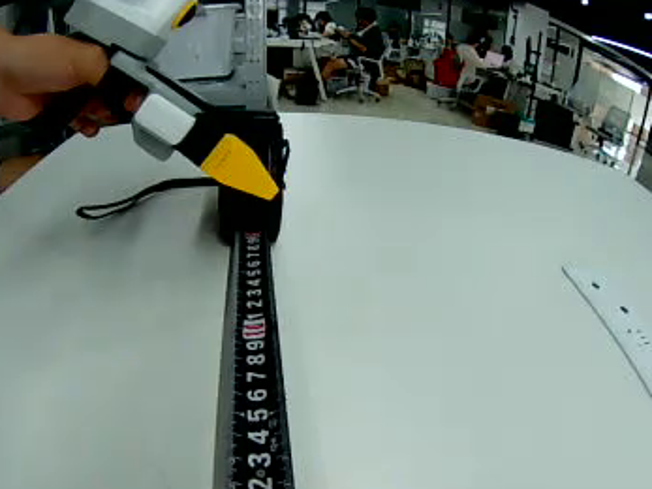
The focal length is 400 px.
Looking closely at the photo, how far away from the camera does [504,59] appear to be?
4691 millimetres

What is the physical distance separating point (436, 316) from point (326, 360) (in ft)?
0.263

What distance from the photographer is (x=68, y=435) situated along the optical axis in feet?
0.443

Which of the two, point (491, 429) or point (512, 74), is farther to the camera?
point (512, 74)

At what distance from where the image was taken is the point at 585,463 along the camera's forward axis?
151 mm

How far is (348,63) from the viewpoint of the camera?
13.950 feet

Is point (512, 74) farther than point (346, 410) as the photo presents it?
Yes

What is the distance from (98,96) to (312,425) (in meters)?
0.246

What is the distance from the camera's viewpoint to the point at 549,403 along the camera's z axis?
183 mm

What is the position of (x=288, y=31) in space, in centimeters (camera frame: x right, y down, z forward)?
(-35.0, -257.8, 427.0)

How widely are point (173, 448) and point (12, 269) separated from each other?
0.213 m

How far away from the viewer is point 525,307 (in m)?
0.255

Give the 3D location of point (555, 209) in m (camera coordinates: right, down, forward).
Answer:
(0.283, -0.055, 0.433)

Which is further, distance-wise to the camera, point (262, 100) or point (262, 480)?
point (262, 100)

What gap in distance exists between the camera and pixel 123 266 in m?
0.248

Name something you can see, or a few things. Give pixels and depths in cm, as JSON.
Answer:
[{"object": "black strap", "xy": [132, 198], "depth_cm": 31.9}, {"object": "blade", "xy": [256, 401], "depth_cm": 14.1}, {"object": "case", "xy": [252, 215], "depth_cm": 26.4}]

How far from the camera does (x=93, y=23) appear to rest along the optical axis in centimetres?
19.6

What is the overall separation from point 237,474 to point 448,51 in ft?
18.272
